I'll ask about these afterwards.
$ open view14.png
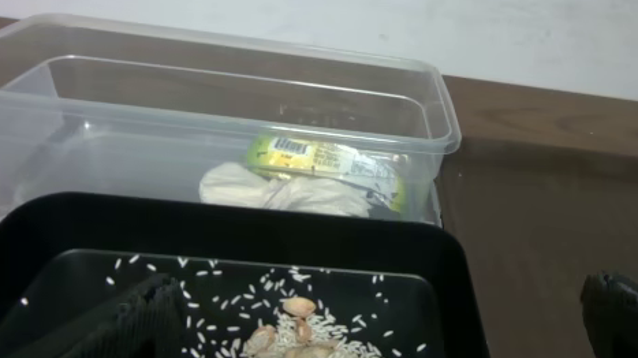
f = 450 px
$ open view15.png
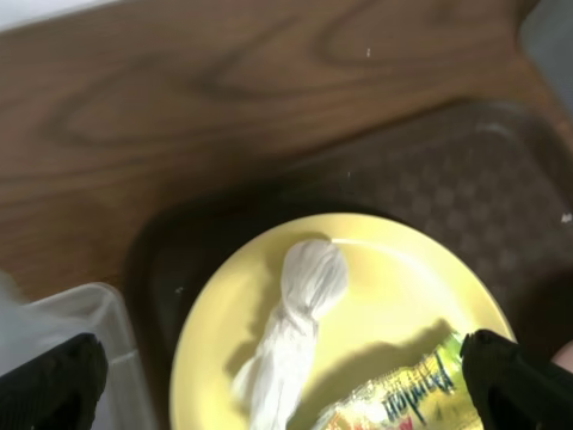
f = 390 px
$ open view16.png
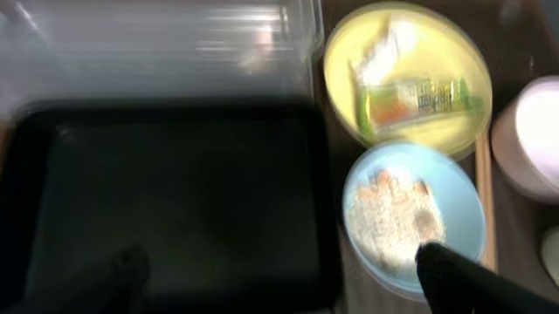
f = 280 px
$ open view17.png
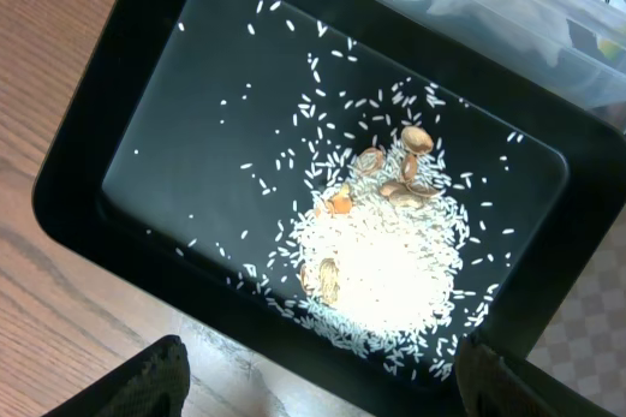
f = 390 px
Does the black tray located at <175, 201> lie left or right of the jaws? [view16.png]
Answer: Left
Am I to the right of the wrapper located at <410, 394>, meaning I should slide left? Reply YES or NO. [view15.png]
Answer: NO
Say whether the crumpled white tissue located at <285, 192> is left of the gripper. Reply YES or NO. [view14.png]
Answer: YES
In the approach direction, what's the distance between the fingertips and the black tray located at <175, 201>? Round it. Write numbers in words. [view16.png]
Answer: Fifteen centimetres
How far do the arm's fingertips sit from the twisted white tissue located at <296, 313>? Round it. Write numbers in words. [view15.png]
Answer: Eleven centimetres
